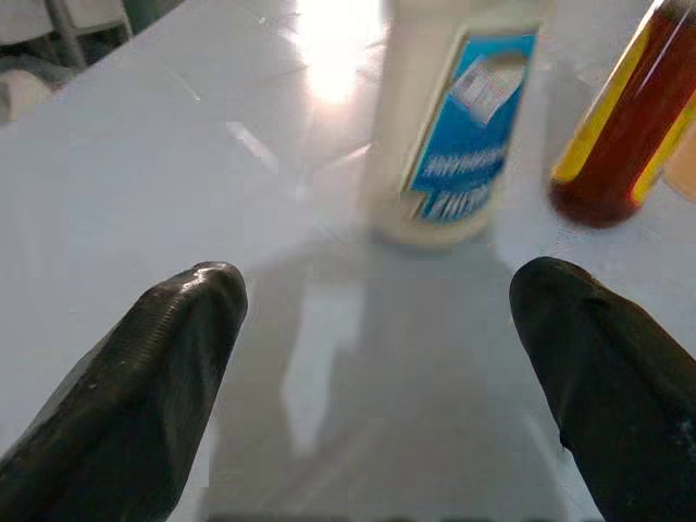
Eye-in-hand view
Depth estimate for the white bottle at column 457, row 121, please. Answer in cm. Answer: About 13.1cm
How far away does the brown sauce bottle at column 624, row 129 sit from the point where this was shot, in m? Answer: About 0.164m
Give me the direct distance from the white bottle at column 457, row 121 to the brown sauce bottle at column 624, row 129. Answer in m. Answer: About 0.078m
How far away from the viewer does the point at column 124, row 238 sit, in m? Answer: About 0.186m
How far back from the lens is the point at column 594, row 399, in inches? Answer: About 2.9in
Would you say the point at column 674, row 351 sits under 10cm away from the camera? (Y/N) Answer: Y
